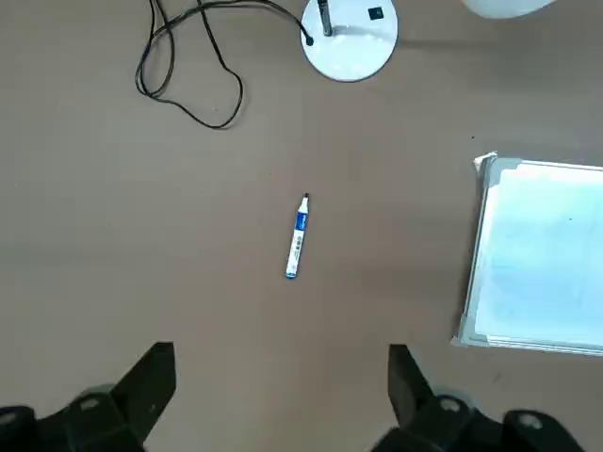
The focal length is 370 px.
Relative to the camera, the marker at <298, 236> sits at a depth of 22 in.
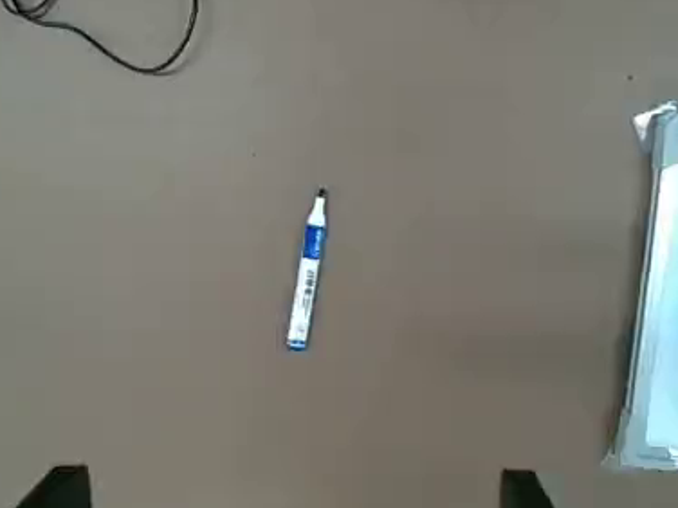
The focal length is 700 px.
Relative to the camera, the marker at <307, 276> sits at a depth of 23 in.
